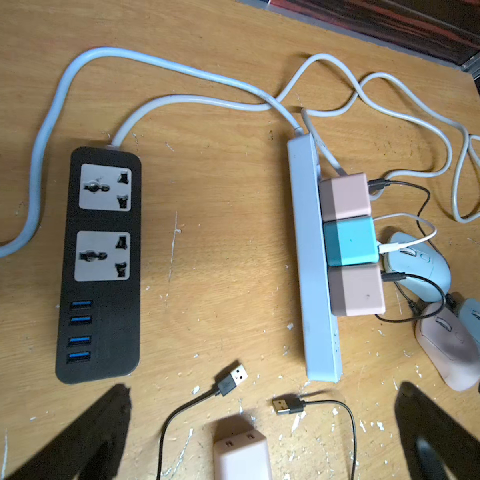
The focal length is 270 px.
Question: Suppose you drive the end effector forward by 9 centimeters. Would you still come up short of the teal charger located at (349, 241)? True or false?
Answer: true

Question: Suppose you drive the end effector forward by 7 centimeters. Would you still come up short of the light-blue power strip located at (314, 266)? True or false?
Answer: true

Question: Suppose you drive the end effector forward by 5 centimeters. Would you still come up short of the black power strip located at (100, 266)? True or false?
Answer: true

Question: Say whether the black power strip located at (100, 266) is left of the gripper. True or false?
Answer: true

Question: Does the teal charger located at (349, 241) appear on the left or right relative to the tool tip? Tell me briefly.
Answer: To reach the teal charger located at (349, 241), the hand has to go right.

